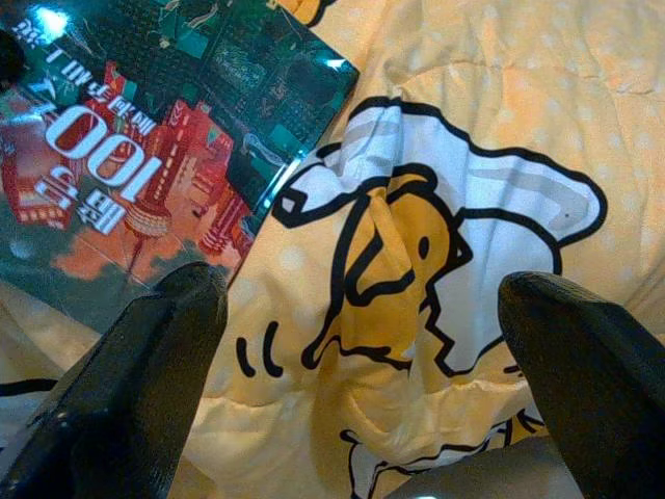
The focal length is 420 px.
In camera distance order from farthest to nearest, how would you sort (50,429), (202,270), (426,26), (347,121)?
1. (426,26)
2. (347,121)
3. (202,270)
4. (50,429)

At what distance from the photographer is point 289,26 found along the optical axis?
0.24 metres

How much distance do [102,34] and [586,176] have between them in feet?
0.90

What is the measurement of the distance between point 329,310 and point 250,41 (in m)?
0.15

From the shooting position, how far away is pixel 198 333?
0.08 metres

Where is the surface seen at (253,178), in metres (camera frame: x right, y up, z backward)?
(-0.040, 0.032, -0.206)

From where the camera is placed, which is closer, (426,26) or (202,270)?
(202,270)

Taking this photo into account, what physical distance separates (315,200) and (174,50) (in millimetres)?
103

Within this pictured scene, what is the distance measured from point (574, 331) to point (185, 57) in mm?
206

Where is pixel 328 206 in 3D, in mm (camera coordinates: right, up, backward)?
(-2, 17, -196)

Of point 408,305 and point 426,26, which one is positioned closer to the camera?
point 408,305

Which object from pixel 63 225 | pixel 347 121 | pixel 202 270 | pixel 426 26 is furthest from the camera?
pixel 426 26

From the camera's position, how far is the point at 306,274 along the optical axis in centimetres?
19.2

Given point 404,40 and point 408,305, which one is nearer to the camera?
point 408,305

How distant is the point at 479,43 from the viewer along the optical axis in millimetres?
287

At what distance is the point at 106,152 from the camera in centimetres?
18.8

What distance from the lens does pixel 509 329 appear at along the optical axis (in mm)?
101

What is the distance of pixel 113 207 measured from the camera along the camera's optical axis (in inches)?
7.39

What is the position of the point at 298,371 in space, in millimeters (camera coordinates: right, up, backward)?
(-17, -63, -205)

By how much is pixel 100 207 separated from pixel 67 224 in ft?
0.05

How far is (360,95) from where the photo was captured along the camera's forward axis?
0.767ft

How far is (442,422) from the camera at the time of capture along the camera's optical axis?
0.946 feet

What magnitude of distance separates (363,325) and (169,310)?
0.460 ft
